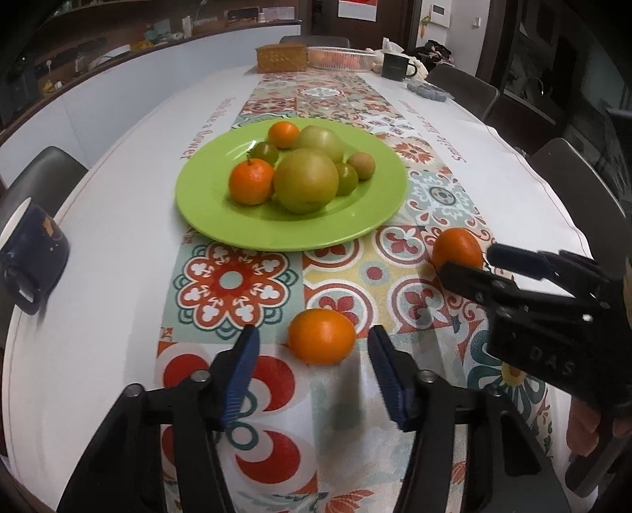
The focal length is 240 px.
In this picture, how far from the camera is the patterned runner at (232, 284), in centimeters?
Maybe 15.7 centimeters.
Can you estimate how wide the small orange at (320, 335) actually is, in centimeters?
Roughly 3.6 centimeters.
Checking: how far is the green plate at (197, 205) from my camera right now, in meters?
That's 0.177 meters.
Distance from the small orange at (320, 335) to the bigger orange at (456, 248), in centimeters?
10.5 centimeters
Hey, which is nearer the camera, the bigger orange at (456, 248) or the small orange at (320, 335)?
The small orange, it seems.
